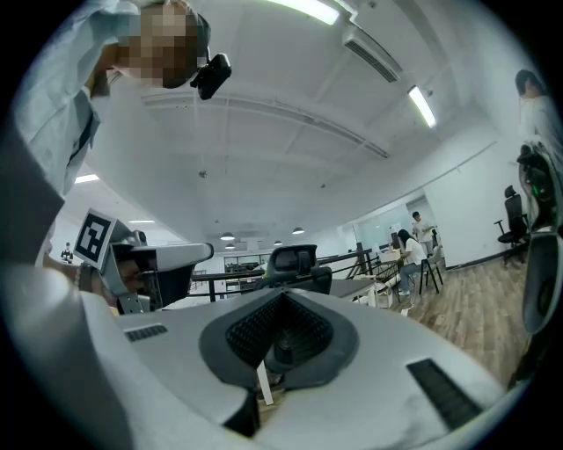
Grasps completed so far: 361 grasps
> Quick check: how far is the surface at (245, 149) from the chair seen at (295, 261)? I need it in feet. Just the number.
8.6
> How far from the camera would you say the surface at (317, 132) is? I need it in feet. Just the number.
7.5
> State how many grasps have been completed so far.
So far, 361 grasps have been completed.
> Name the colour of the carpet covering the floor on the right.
It's wood-look flooring, not carpet.
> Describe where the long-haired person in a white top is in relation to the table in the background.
The long-haired person in a white top is sitting next to the table.
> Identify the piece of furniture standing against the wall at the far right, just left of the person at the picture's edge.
It is a black office chair.
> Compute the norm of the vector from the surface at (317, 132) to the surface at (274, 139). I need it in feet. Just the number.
2.9
